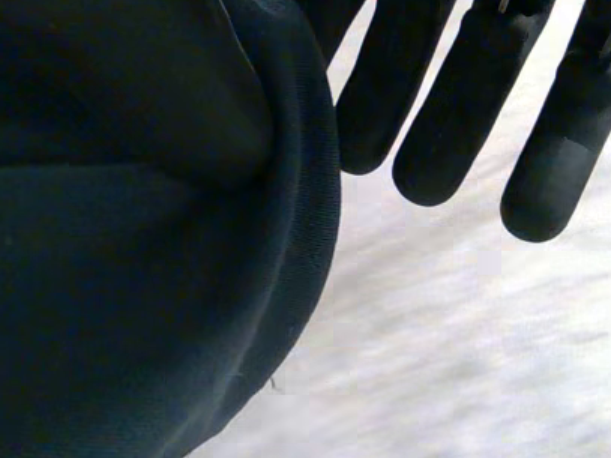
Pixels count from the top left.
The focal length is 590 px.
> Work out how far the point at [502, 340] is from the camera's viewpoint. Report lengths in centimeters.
53.4 cm.
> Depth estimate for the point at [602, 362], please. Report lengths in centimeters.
51.4 cm.
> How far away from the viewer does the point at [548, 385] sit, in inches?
20.2 in.
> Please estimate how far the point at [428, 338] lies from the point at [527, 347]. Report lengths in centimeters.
9.1 cm.
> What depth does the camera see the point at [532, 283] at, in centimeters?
55.2 cm.
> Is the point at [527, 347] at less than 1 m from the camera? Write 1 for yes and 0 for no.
1
